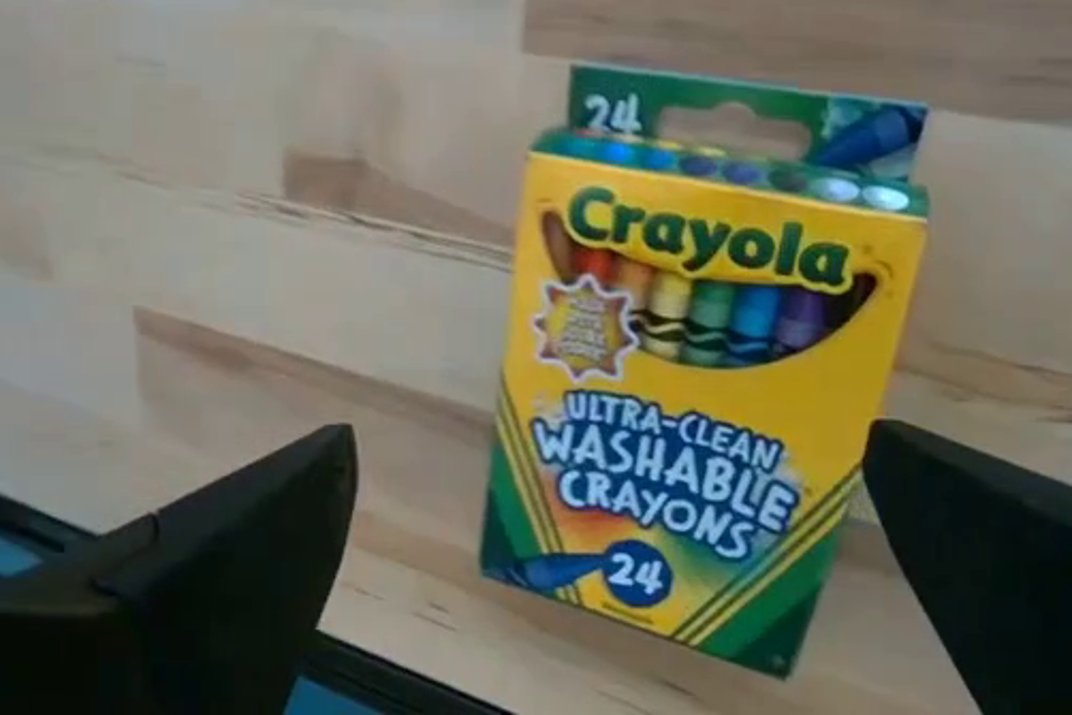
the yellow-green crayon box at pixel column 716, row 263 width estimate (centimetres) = 7
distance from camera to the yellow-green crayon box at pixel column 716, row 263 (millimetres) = 127
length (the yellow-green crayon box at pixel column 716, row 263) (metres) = 0.12
